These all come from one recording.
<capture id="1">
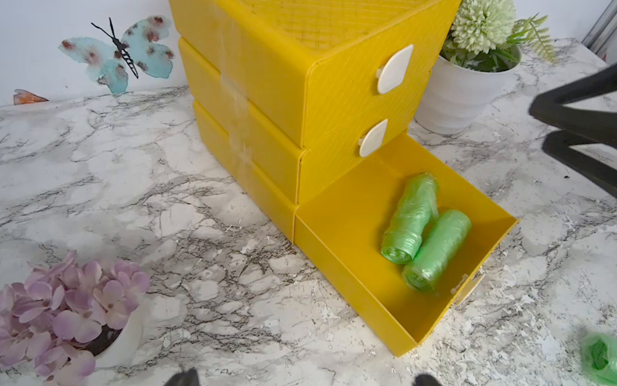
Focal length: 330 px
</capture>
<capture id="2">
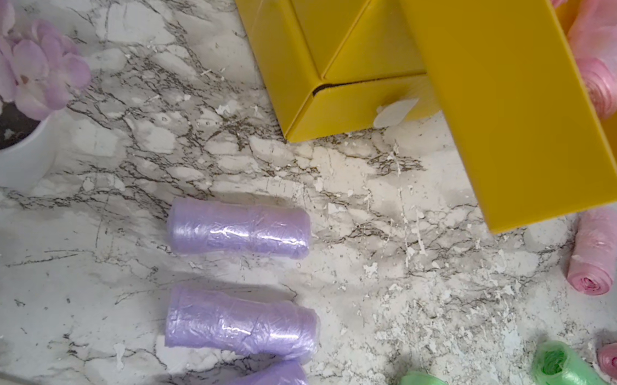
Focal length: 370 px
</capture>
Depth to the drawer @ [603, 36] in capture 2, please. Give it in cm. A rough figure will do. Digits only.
22

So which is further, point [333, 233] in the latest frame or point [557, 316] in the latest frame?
point [557, 316] in the latest frame

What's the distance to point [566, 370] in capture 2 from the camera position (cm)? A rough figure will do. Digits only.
32

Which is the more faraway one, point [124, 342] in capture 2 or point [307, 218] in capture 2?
point [307, 218] in capture 2

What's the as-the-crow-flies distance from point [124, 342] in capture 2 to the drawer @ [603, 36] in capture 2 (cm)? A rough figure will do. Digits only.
32

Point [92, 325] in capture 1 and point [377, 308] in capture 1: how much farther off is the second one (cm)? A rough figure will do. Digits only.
7

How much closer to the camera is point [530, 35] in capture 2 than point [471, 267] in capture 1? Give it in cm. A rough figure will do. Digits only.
22

